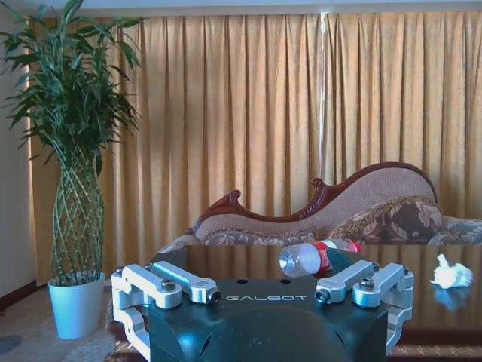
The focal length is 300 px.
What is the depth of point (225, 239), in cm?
173.9
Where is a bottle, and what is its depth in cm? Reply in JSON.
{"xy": [300, 259], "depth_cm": 58.7}
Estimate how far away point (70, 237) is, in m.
1.899
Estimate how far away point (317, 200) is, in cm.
201.7
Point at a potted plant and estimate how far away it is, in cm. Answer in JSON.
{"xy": [71, 99], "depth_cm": 174.4}
